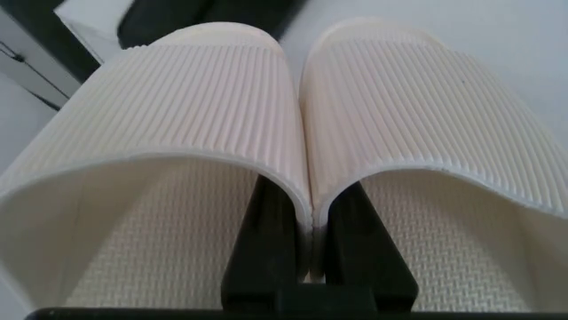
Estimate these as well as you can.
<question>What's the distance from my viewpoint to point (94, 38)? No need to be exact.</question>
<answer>Around 15 inches</answer>
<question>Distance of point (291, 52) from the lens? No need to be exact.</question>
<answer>Around 14 inches</answer>
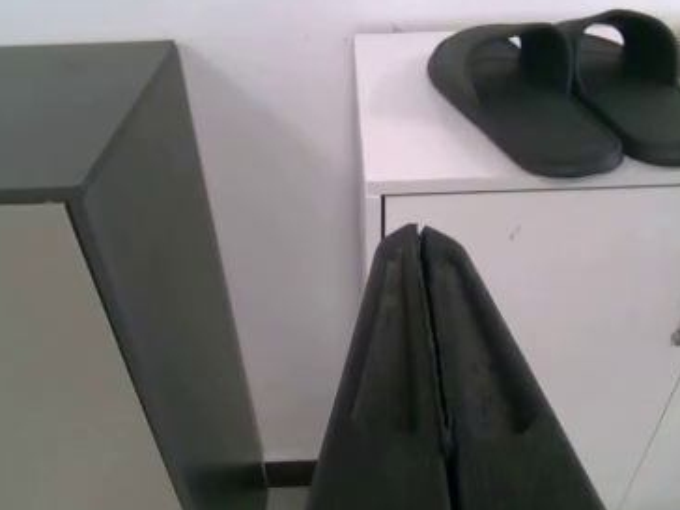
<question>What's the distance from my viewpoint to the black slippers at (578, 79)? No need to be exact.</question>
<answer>Around 17 inches</answer>
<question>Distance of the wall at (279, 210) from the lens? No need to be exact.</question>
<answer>Around 29 inches</answer>
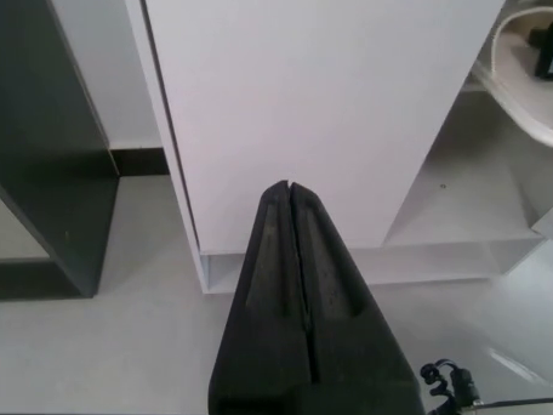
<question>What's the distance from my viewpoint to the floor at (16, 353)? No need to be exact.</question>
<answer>Around 23 inches</answer>
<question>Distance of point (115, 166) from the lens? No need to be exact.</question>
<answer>Around 30 inches</answer>
